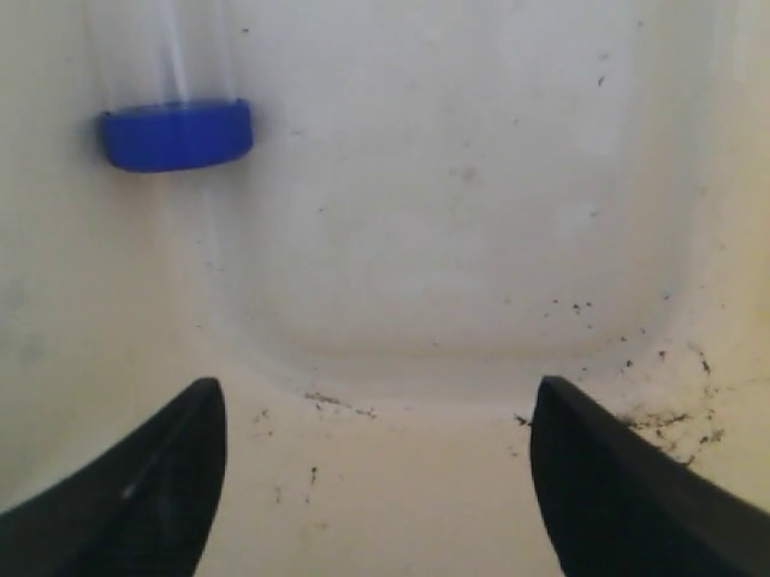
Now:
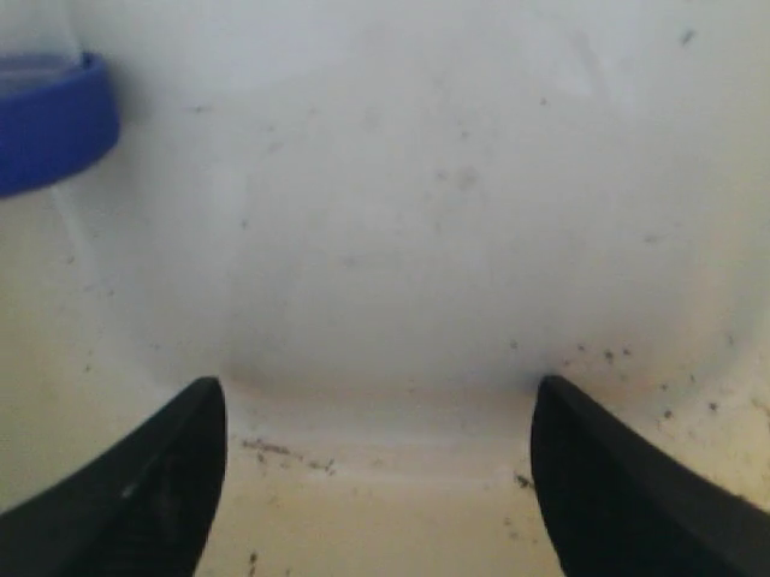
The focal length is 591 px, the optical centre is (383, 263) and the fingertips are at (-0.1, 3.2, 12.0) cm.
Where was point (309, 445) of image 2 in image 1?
[355, 396]
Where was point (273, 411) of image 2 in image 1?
[329, 368]
